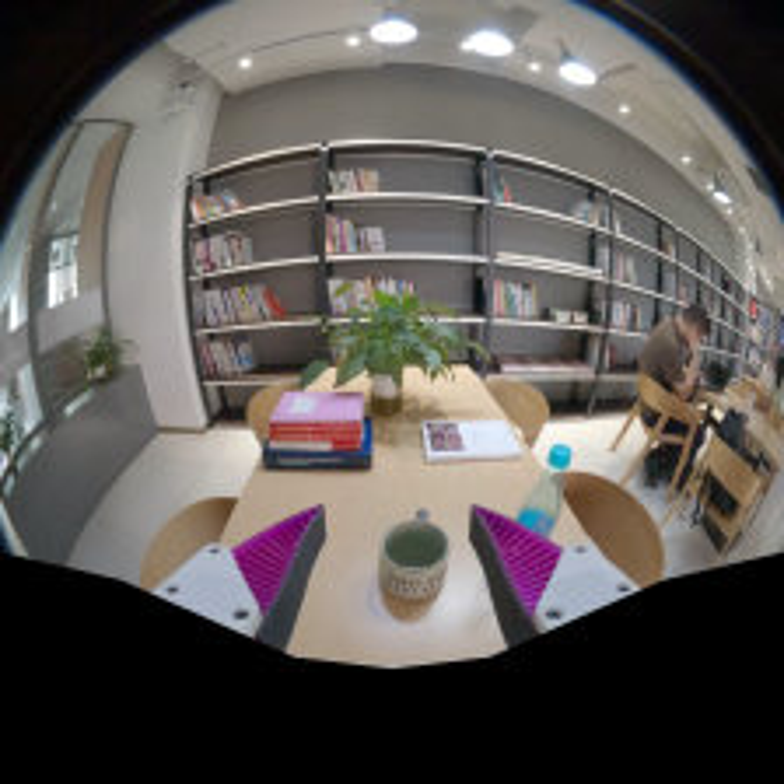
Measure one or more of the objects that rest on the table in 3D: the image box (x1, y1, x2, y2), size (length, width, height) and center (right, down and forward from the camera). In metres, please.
green ceramic mug: [378, 511, 448, 598]; [0.106, 0.091, 0.094]; [0.031, 0.247, 0.395] m

